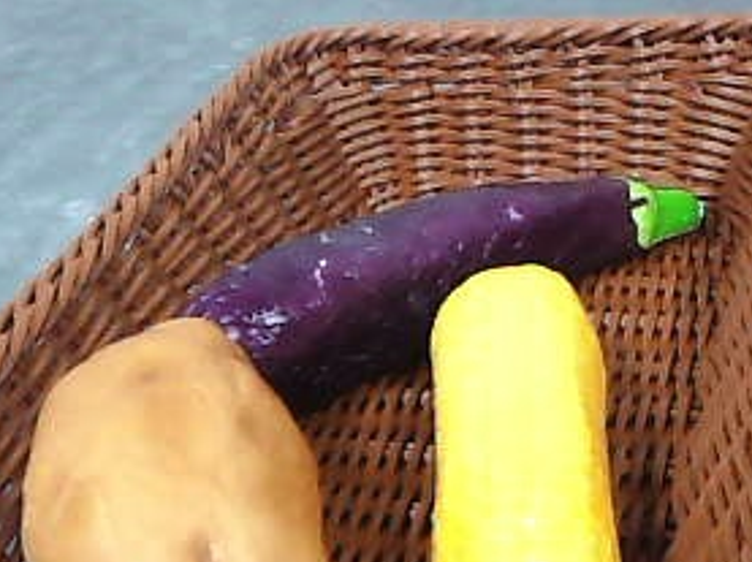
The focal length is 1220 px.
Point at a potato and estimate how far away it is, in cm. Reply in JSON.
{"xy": [175, 549], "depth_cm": 22.2}
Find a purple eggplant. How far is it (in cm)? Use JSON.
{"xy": [332, 313], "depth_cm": 30.5}
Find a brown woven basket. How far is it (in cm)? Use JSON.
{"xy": [378, 90], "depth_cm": 41.0}
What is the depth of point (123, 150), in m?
0.50
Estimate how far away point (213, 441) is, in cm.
23.5
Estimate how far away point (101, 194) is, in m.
0.47
